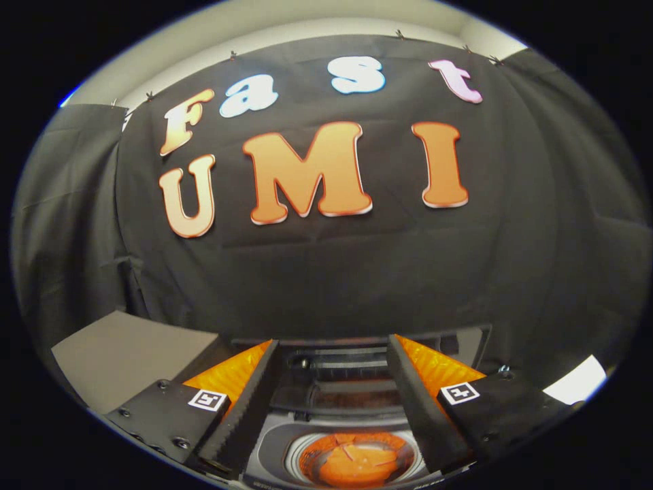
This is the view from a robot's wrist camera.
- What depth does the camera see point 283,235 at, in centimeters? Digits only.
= 66.3
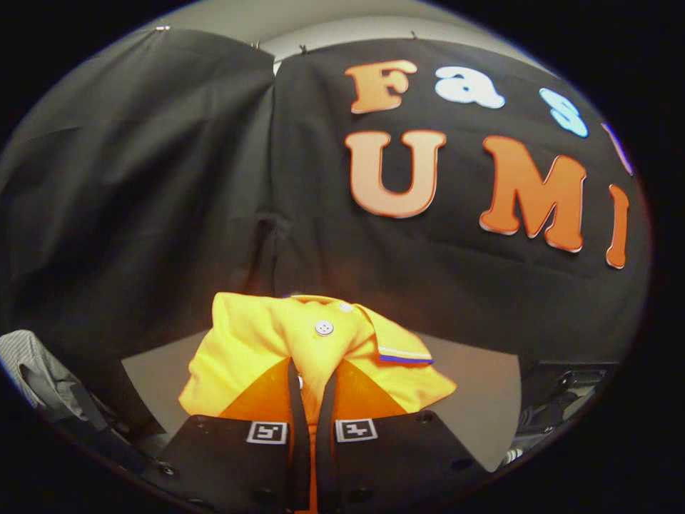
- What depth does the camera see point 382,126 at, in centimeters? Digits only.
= 69.4
